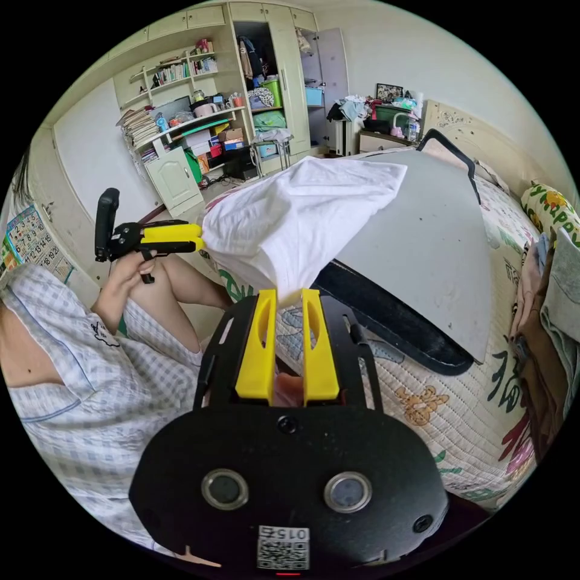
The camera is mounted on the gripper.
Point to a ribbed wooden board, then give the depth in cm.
not in frame
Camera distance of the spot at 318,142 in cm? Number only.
214.8
